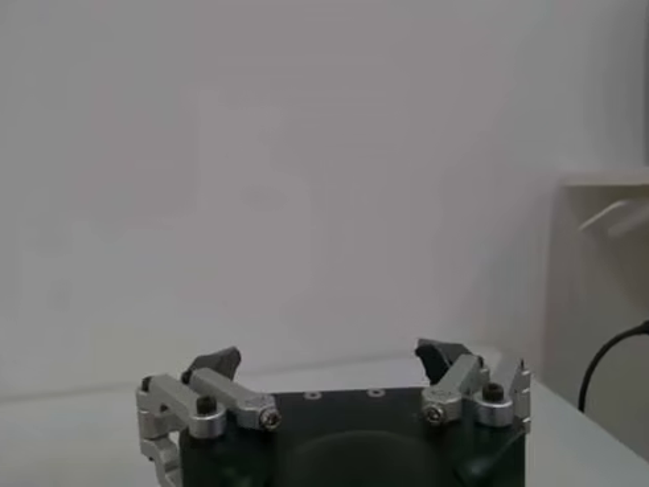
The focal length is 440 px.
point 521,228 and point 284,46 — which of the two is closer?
point 284,46

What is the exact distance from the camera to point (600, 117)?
22.42 inches

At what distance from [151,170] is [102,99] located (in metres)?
0.099

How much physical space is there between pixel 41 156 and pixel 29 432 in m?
0.322

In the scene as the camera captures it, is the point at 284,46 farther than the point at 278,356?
No

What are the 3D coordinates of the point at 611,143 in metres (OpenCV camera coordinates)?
(0.369, -0.129, 0.575)

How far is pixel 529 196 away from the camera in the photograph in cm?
57.7

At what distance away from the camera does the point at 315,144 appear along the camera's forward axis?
21.47 inches

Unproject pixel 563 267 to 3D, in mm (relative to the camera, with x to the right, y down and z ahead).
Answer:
(319, 33, 592)

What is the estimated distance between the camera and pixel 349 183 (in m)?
0.556

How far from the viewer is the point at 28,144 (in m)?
0.514

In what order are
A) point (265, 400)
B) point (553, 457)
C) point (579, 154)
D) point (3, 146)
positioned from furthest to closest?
point (579, 154) > point (3, 146) > point (553, 457) > point (265, 400)

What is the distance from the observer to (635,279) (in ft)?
1.829

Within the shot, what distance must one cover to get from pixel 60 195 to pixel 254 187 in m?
0.241

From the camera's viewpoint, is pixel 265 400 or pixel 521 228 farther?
pixel 521 228

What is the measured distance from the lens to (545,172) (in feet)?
1.883

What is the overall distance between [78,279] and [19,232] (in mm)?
93

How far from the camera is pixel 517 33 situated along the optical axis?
546mm

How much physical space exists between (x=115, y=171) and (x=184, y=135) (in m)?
0.096

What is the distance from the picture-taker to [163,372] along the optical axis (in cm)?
56.9

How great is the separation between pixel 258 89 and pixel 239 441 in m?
0.468

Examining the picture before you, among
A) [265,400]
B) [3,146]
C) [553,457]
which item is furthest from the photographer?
[3,146]

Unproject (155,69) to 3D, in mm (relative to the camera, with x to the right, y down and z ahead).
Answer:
(-203, -208, 515)
